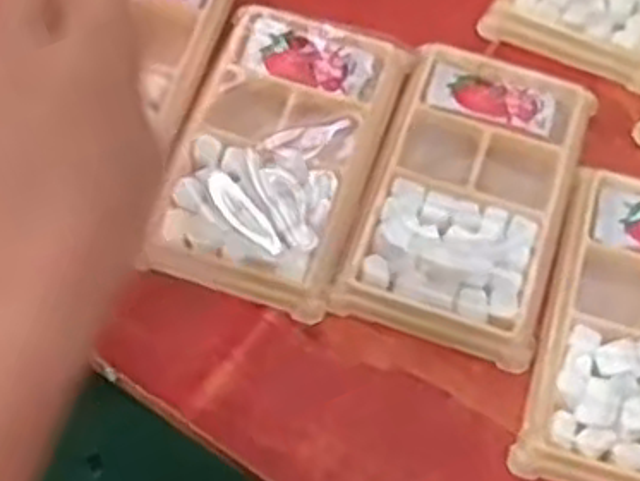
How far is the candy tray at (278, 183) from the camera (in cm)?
42.1
